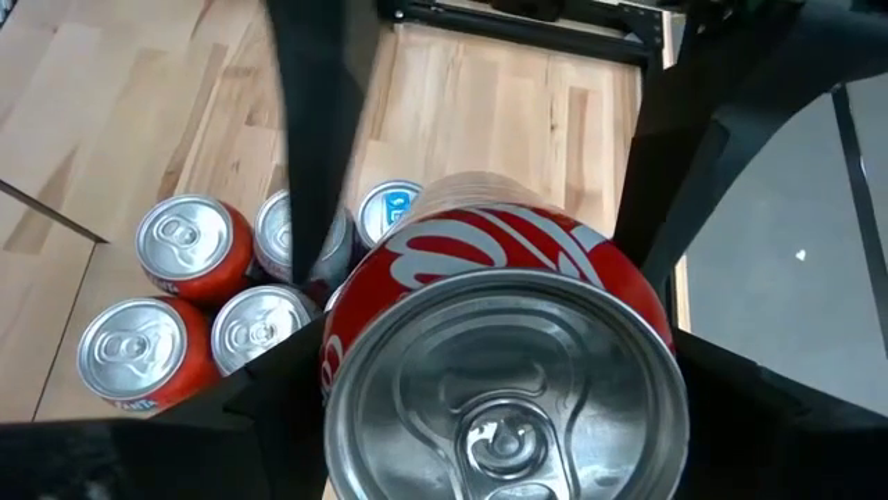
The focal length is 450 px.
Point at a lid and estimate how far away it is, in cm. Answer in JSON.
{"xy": [509, 382], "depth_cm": 6.9}
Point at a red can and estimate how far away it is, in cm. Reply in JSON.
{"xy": [479, 224], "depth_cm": 7.6}
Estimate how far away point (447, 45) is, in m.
0.544
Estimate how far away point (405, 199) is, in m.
0.274
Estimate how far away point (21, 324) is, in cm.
38.4
